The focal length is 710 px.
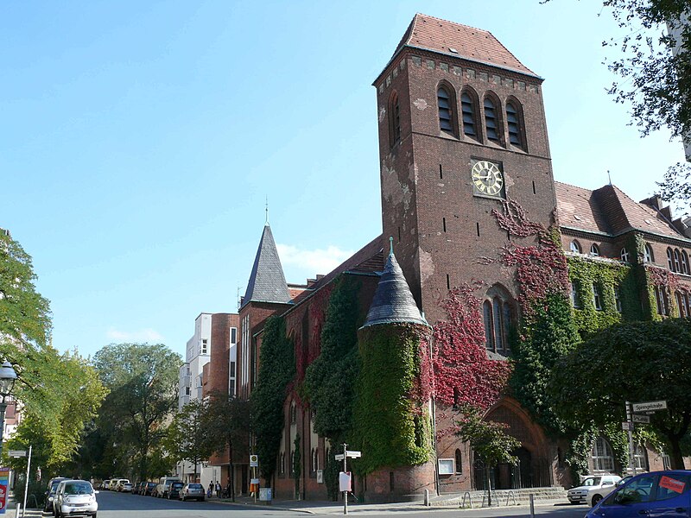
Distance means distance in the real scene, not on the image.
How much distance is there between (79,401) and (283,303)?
1801cm

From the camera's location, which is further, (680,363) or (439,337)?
(439,337)

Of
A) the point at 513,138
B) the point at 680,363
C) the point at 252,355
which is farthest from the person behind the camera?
the point at 252,355

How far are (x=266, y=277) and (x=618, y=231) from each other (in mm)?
28422

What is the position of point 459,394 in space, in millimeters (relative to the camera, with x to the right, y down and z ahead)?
(5928, 7055, 36969)

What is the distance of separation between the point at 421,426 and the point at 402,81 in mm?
21453

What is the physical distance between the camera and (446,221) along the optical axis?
40.5 metres

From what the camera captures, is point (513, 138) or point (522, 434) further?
point (513, 138)

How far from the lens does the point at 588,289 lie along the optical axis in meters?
44.0

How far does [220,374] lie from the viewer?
226 feet

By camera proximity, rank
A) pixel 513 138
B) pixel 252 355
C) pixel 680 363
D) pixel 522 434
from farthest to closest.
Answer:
pixel 252 355 > pixel 513 138 > pixel 522 434 > pixel 680 363

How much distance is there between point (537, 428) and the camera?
38.3m

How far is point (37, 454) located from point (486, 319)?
3009cm

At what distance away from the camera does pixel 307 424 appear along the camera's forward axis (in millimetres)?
44969

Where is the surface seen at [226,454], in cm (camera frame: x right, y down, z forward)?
(-1002, 1650, 5975)

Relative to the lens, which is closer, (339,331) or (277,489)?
(339,331)

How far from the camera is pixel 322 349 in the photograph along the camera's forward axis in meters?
42.0

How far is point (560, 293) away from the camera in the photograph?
41844 mm

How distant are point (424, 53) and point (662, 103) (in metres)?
28.7

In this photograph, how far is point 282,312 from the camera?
193ft

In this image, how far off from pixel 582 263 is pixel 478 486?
16193 mm

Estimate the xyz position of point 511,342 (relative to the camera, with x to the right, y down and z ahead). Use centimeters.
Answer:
(941, 472, 4009)

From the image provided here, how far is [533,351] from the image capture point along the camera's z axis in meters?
39.3
